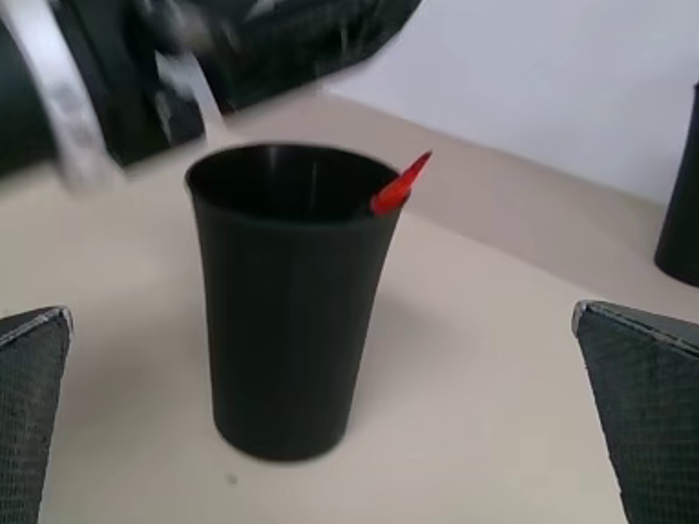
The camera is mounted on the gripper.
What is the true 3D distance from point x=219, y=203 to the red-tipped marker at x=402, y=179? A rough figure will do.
7 centimetres.

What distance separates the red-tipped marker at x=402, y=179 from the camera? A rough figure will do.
26 centimetres.

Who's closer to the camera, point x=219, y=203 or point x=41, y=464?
Point x=41, y=464.

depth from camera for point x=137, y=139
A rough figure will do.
20 centimetres.

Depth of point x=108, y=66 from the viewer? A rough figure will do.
18 centimetres.

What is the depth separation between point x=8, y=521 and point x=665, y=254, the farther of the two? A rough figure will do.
42 centimetres.

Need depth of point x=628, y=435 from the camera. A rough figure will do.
9 centimetres.

